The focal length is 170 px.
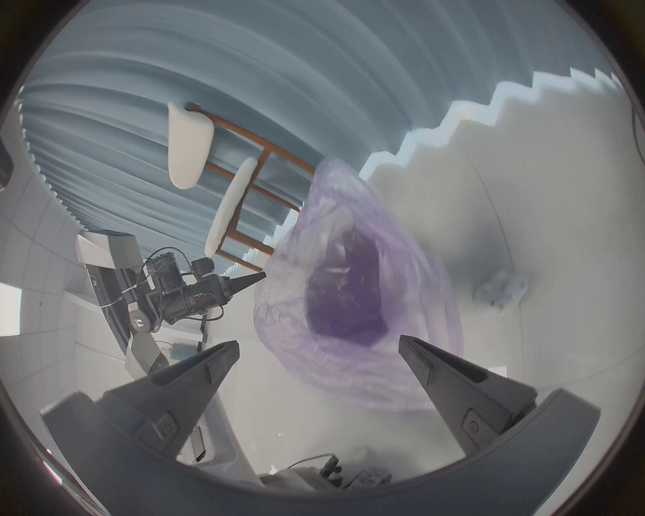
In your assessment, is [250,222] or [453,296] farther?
[250,222]

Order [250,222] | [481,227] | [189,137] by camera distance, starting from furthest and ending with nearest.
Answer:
1. [250,222]
2. [189,137]
3. [481,227]

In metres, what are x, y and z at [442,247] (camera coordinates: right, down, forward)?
(0.300, -0.027, 0.379)

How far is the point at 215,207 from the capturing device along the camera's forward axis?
38.38 inches

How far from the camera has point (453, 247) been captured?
0.358 metres

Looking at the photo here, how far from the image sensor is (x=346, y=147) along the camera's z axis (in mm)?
607

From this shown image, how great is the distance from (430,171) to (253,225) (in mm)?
1086

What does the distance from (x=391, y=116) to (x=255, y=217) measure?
0.960 metres

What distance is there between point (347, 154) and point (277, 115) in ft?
1.000

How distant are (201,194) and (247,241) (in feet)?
2.246

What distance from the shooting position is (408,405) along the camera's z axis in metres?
0.307

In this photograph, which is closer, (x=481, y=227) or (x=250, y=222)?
(x=481, y=227)

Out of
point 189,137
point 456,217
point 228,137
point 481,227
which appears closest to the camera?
point 481,227

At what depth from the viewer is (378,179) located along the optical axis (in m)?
0.623

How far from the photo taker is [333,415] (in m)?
0.442

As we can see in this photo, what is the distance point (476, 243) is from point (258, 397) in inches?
46.93

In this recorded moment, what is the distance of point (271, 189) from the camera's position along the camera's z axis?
87.7 cm

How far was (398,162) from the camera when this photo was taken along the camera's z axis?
22.08 inches

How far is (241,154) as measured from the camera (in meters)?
0.674

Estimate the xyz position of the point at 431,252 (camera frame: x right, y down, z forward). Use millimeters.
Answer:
(281, -15, 400)

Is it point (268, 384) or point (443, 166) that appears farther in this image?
point (268, 384)

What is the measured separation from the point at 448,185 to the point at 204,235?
166.6 cm

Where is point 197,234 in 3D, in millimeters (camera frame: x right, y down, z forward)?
(-1102, -207, 1341)
